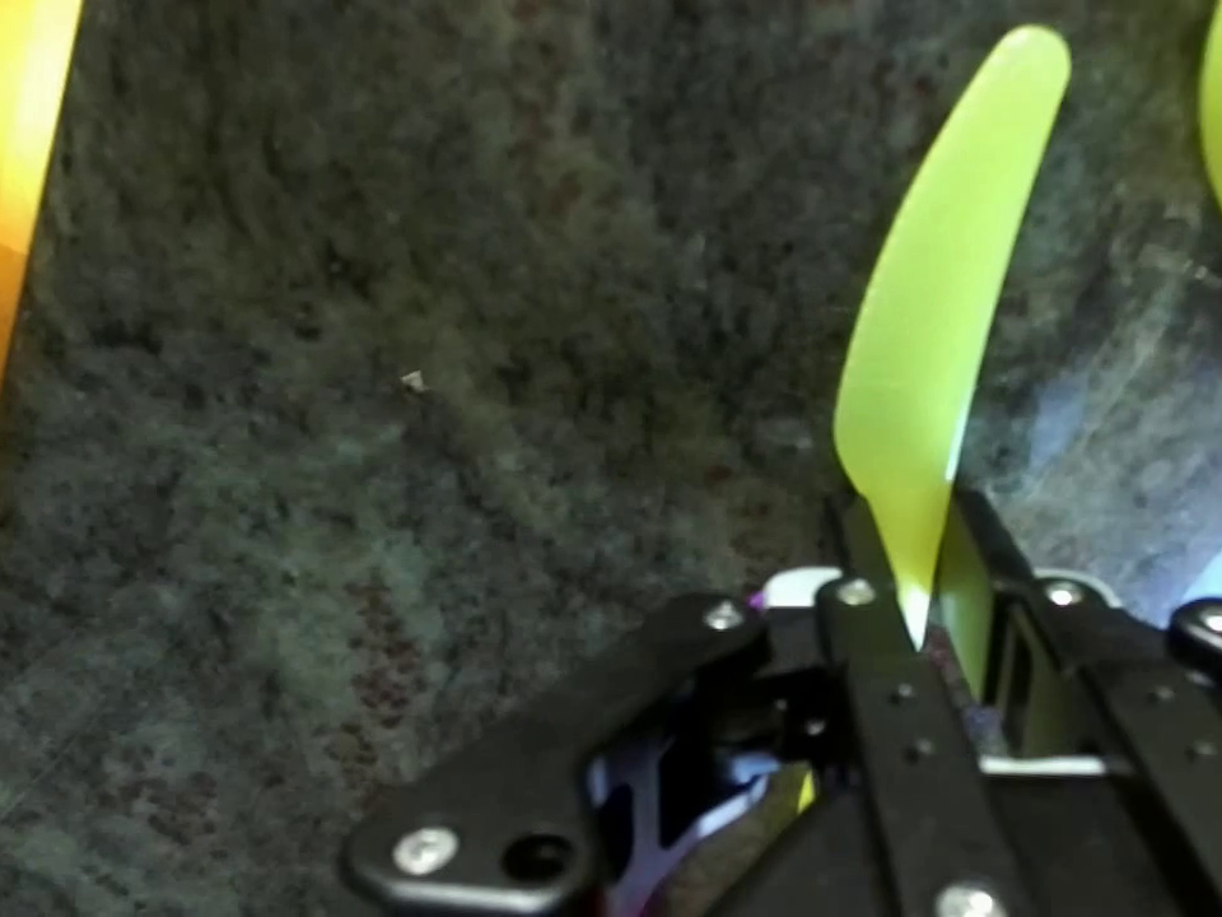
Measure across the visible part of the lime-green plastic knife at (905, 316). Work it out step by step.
Physical size: about 2.2 cm
Edges: (860, 305), (987, 338)
Apparent size = sqrt((987 - 860)^2 + (338 - 305)^2) = 131 px
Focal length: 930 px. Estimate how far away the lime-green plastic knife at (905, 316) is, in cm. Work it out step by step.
Depth = focal length * physical size / apparent size = 930 * 2.2 / 131 = 15.6 cm
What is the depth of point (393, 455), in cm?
16.5
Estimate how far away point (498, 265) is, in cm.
15.3
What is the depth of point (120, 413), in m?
0.16
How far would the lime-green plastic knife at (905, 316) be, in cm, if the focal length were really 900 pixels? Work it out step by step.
Depth = focal length * physical size / apparent size = 900 * 2.2 / 131 = 15.1 cm
